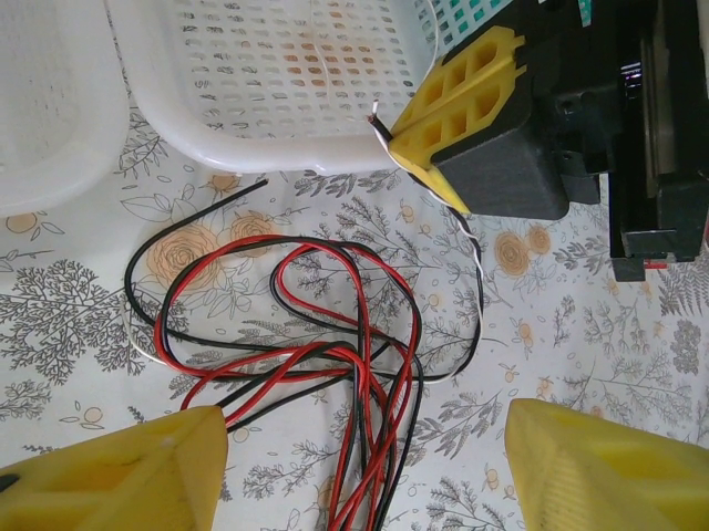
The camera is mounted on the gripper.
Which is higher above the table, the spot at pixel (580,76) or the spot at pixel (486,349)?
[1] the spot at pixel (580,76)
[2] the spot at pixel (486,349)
[1] the spot at pixel (580,76)
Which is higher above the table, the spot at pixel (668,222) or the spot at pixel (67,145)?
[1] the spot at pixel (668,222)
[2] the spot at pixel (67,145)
[1] the spot at pixel (668,222)
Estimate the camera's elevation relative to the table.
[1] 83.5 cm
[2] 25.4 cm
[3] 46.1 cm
[2] 25.4 cm
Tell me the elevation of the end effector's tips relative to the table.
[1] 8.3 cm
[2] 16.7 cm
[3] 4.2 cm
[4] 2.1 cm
[2] 16.7 cm
